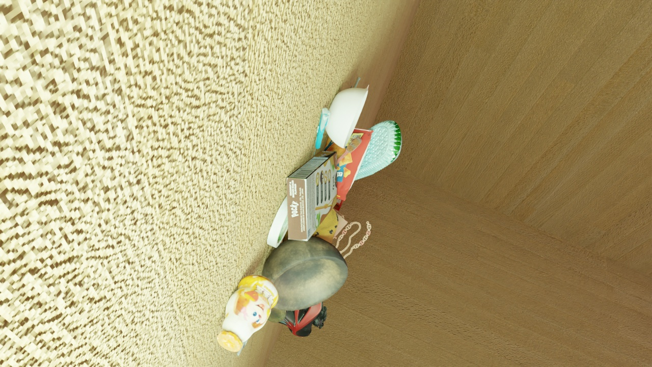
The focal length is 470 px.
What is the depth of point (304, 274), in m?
0.841
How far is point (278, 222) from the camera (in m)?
0.785
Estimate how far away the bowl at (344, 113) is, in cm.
86.3
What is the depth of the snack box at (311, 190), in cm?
79.7
